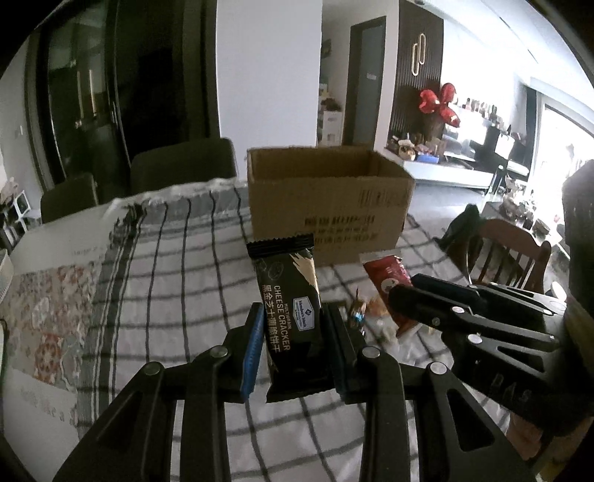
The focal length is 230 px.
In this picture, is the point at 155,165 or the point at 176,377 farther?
the point at 155,165

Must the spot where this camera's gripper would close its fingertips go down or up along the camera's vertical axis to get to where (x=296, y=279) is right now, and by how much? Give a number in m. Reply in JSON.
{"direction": "up", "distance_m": 0.020}

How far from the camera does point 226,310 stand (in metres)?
0.294

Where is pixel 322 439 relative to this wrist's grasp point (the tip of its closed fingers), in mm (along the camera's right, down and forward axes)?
(28, 156, 43)

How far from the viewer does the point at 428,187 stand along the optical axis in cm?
235.5

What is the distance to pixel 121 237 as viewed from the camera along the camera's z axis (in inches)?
15.89

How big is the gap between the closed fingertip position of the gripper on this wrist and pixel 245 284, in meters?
0.212

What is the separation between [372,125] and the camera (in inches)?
98.38

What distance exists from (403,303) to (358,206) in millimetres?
191

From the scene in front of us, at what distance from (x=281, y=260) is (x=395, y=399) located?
0.094m

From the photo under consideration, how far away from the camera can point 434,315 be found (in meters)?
0.099

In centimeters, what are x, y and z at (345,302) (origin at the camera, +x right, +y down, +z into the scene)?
(7.0, 6.9, 30.4)

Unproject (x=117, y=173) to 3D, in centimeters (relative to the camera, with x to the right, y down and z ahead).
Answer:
(-124.7, -55.6, 117.7)

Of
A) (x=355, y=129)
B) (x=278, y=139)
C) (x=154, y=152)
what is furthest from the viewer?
(x=355, y=129)

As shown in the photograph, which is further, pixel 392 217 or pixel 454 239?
pixel 454 239

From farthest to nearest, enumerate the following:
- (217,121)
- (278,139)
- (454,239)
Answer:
(278,139)
(217,121)
(454,239)

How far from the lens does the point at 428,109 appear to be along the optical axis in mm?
1813

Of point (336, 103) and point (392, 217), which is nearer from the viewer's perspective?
point (392, 217)

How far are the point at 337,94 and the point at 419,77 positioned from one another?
1624mm

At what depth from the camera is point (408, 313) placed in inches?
4.54

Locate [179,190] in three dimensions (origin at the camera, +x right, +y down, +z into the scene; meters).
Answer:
(-0.320, -0.171, 0.561)

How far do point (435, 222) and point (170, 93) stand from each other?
7.778 feet

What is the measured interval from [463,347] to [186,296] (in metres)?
0.332

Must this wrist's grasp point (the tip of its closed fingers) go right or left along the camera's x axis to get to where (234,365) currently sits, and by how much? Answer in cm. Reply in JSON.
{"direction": "left", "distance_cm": 2.1}

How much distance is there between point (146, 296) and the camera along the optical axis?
0.984 feet

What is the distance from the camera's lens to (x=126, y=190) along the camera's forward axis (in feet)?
4.197

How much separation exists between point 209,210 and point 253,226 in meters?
0.249
